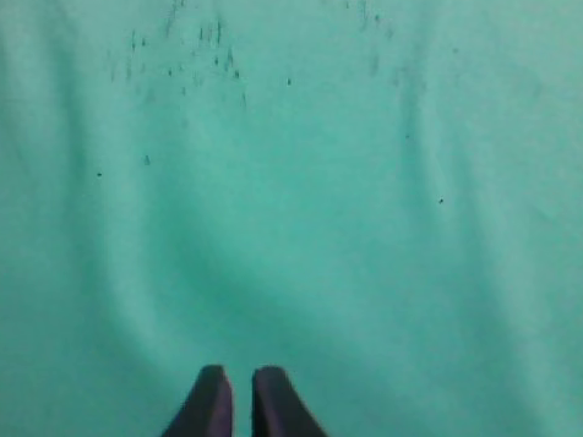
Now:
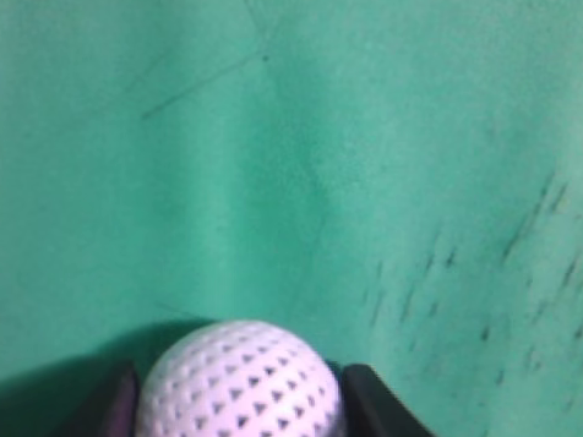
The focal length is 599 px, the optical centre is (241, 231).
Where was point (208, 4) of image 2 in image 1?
out of view
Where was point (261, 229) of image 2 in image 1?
[47, 50]
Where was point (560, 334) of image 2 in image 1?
[207, 63]
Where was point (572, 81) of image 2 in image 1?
out of view
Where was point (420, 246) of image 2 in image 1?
[127, 39]
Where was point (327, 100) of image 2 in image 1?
out of view
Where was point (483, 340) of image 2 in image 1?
[170, 76]
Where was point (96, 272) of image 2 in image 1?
out of view
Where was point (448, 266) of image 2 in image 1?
[143, 45]
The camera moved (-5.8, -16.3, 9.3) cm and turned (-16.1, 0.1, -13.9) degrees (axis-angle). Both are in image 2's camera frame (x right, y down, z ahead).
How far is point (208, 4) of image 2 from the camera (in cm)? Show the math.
In image 1: out of view, so can't triangulate
Estimated depth: about 12.5 cm
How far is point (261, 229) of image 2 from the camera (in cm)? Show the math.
In image 1: (47, 50)
Lens distortion: small
Corrected for the turn = (47, 50) rotated by (16.1, -0.1, 13.9) degrees = (95, -207)
Disparity in y = -207 - 229 = -436 px
Pixels from centre = -207 - 231 = -438 px
Depth = (focal length * move down - pixels from centre * move ahead) / disparity = (599 * (-16.3) - (-438) * 9.3) / (-436) = (-9763.7 - (-4073.4)) / (-436) = -5690.3 / (-436) = 13.1 cm
